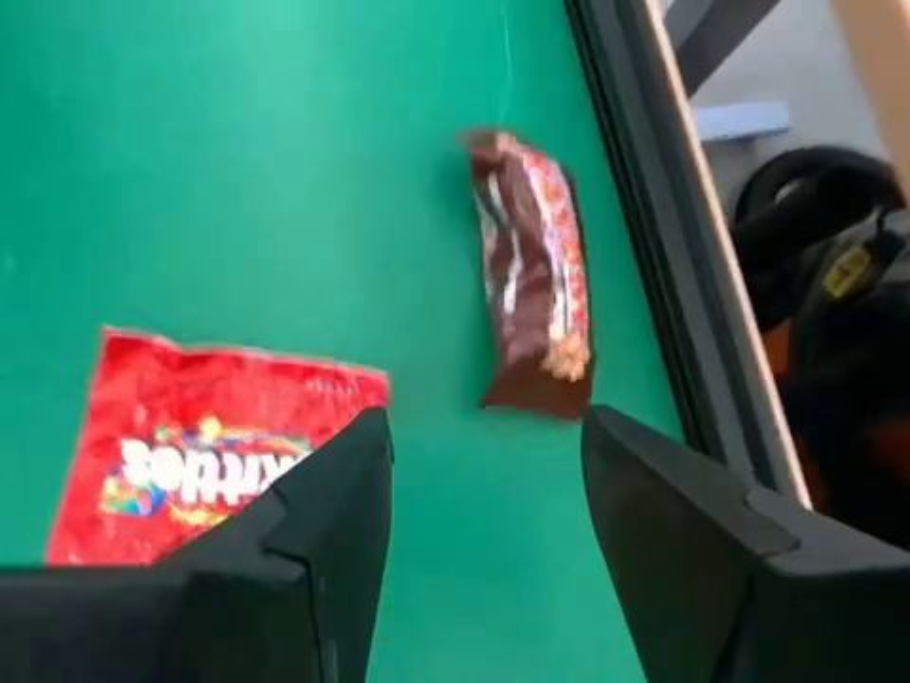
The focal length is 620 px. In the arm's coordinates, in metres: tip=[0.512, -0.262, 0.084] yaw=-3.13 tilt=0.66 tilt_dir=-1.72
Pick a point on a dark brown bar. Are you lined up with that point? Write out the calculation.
Dark brown bar: at (529, 276)
Spot straight below the gripper: (427, 473)
Gap right in the image ~ 0.026 m
Gap up in the image ~ 0.053 m
Image right, in the arm's axes = (cos(yaw), sin(yaw)) = (cos(-3.13), sin(-3.13)) = (-1.000, -0.012)
Image up, in the arm's axes = (-sin(yaw), cos(yaw)) = (0.012, -1.000)
Move = gap right * image right + gap up * image up = 0.026 * (-1.000, -0.012) + 0.053 * (0.012, -1.000) = (-0.025, -0.053) m
Target = tip + move = (0.512, -0.262) + (-0.025, -0.053) = (0.487, -0.315) m
Length of the move = sqrt((-0.025)**2 + (-0.053)**2) = 0.059 m
Lined up (within 0.02 m)? 0.059 >= 0.02, so no
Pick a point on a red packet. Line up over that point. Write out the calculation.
Red packet: at (207, 465)
Spot straight below the gripper: (427, 473)
Gap right in the image ~ -0.063 m
Gap up in the image ~ 0.001 m
Image right, in the arm's axes = (cos(yaw), sin(yaw)) = (cos(-3.13), sin(-3.13)) = (-1.000, -0.012)
Image up, in the arm's axes = (-sin(yaw), cos(yaw)) = (0.012, -1.000)
Move = gap right * image right + gap up * image up = -0.063 * (-1.000, -0.012) + 0.001 * (0.012, -1.000) = (0.063, 0.000) m
Target = tip + move = (0.512, -0.262) + (0.063, 0.000) = (0.575, -0.262) m
Length of the move = sqrt(0.063**2 + 0.000**2) = 0.063 m
Lined up already (within 0.02 m)? 0.063 >= 0.02, so no
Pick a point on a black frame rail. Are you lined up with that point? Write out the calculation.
Black frame rail: at (653, 285)
Spot straight below the gripper: (427, 473)
Gap right in the image ~ 0.075 m
Gap up in the image ~ 0.060 m
Image right, in the arm's axes = (cos(yaw), sin(yaw)) = (cos(-3.13), sin(-3.13)) = (-1.000, -0.012)
Image up, in the arm's axes = (-sin(yaw), cos(yaw)) = (0.012, -1.000)
Move = gap right * image right + gap up * image up = 0.075 * (-1.000, -0.012) + 0.060 * (0.012, -1.000) = (-0.074, -0.061) m
Target = tip + move = (0.512, -0.262) + (-0.074, -0.061) = (0.438, -0.323) m
Length of the move = sqrt((-0.074)**2 + (-0.061)**2) = 0.096 m
Lined up (within 0.02 m)? 0.096 >= 0.02, so no
